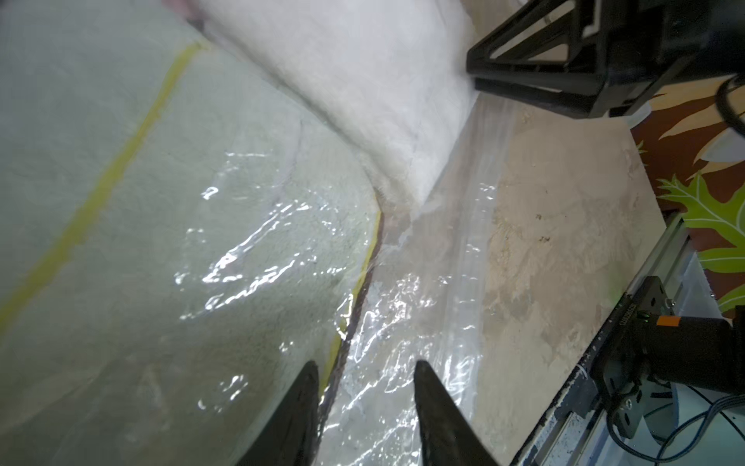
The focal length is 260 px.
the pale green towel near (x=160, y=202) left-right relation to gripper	Left
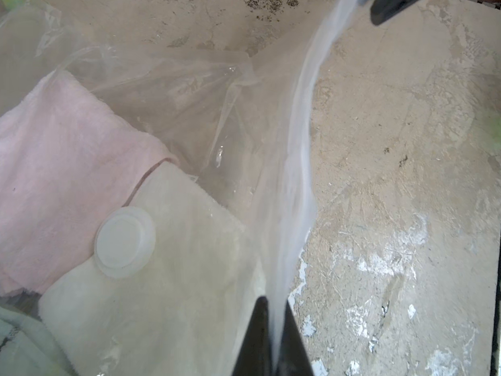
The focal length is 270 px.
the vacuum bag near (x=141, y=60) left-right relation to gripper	Left
